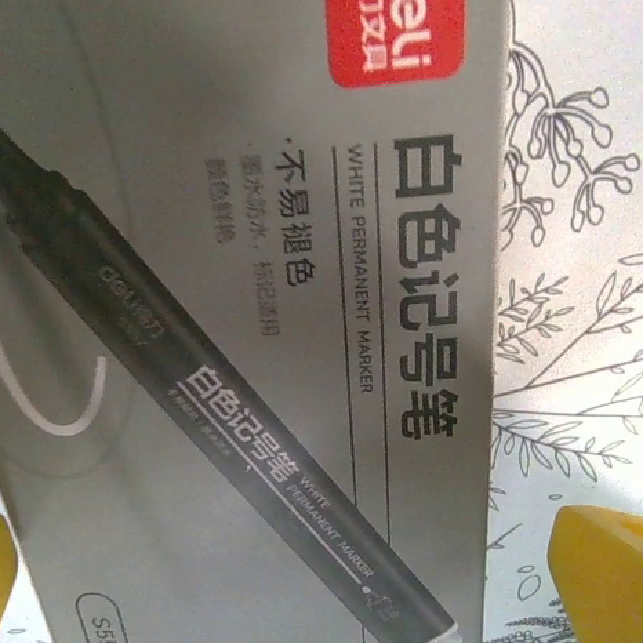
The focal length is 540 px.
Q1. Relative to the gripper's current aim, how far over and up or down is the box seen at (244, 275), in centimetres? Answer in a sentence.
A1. For the TCP to aim directly at the box seen at (244, 275), the required in-plane correction is 0.6 cm left and 4.6 cm up.

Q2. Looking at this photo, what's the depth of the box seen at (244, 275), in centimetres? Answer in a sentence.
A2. The z-distance from the camera to the box seen at (244, 275) is 7.8 cm.

